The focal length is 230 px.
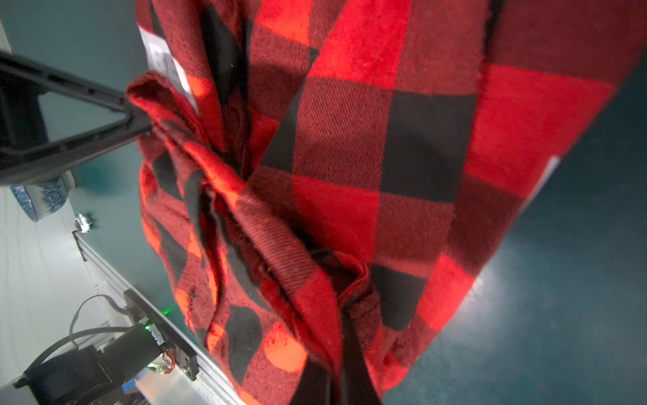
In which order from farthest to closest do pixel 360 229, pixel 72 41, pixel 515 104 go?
pixel 72 41 → pixel 360 229 → pixel 515 104

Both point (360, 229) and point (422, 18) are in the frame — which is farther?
point (360, 229)

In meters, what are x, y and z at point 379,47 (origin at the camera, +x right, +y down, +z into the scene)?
(0.019, -0.051, 0.084)

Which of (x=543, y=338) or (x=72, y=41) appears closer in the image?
(x=543, y=338)

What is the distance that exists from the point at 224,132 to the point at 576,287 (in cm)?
17.7

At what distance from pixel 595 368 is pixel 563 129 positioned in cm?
10.3

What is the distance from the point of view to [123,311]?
432mm

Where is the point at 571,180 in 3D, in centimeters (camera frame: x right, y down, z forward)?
(9.2, -0.5, 8.5)

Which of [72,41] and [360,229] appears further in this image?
[72,41]

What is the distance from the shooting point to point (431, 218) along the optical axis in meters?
0.09

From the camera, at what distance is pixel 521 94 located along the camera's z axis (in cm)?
7.5

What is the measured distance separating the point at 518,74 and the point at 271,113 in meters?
0.10

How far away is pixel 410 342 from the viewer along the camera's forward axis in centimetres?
11.7

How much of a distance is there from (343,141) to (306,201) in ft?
0.10

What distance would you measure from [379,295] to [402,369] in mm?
50

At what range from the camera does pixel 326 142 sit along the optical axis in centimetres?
9.7

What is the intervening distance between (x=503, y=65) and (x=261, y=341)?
0.14 metres

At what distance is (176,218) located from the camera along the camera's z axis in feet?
0.42

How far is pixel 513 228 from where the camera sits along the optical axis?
9.9 cm

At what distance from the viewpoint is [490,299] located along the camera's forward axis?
0.11m

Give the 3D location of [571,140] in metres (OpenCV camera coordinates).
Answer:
(0.082, -0.018, 0.076)

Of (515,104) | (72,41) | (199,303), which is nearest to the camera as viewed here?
(515,104)

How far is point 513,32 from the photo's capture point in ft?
0.24
